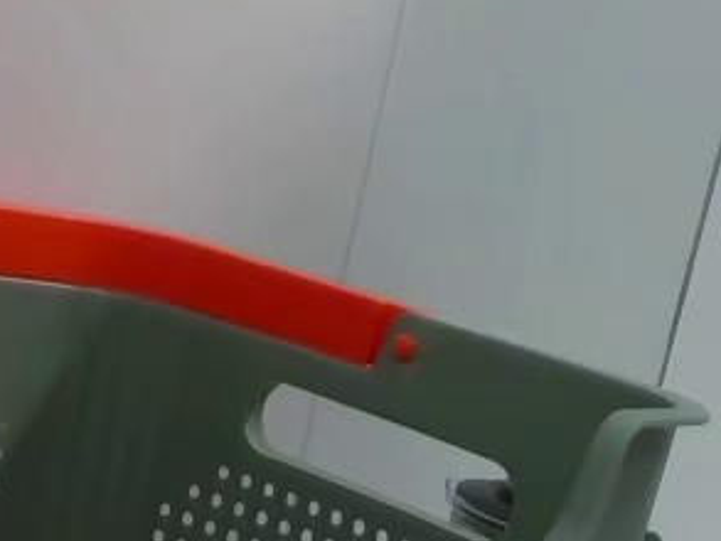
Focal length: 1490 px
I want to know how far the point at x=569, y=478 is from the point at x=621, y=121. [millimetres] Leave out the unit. 451
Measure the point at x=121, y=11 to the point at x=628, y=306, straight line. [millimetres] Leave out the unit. 463
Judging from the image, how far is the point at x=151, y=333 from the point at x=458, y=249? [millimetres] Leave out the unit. 256
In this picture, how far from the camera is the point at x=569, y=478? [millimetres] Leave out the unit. 438
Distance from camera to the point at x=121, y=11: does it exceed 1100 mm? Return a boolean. False
